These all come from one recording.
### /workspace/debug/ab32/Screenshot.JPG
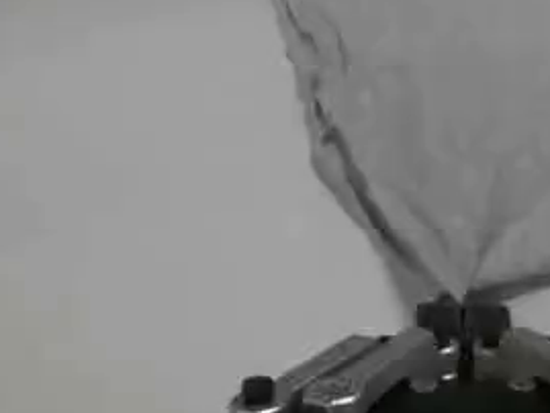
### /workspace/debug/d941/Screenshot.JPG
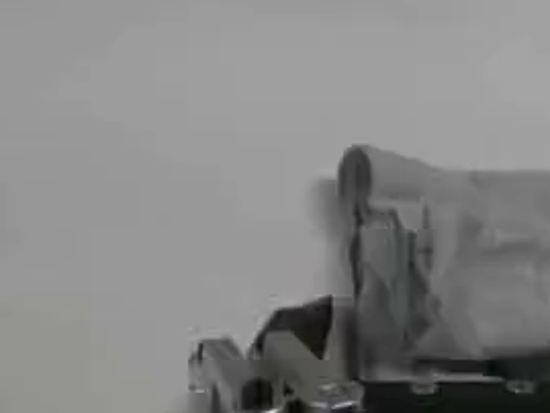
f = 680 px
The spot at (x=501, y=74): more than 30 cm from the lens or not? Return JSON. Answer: {"value": true}
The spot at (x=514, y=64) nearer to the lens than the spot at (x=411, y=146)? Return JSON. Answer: {"value": false}
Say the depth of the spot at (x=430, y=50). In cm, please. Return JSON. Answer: {"value_cm": 41.2}
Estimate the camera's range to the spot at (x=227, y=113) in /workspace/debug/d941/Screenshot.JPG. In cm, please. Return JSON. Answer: {"value_cm": 32.5}
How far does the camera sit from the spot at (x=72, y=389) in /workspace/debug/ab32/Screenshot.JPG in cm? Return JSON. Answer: {"value_cm": 25.6}
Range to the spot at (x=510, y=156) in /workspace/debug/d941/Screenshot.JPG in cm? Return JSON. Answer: {"value_cm": 32.7}
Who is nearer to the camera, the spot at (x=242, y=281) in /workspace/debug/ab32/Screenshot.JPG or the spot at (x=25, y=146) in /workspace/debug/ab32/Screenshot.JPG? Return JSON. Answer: {"value": "spot at (x=242, y=281) in /workspace/debug/ab32/Screenshot.JPG"}
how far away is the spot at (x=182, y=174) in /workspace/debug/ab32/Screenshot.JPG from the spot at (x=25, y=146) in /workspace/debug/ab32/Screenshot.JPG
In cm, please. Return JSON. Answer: {"value_cm": 8.5}
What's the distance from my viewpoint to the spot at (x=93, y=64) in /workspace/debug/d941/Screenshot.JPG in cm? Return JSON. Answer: {"value_cm": 34.5}
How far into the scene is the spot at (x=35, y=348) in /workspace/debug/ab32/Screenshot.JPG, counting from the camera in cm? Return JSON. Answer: {"value_cm": 27.1}
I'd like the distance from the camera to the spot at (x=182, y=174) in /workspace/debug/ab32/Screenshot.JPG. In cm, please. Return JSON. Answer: {"value_cm": 34.8}
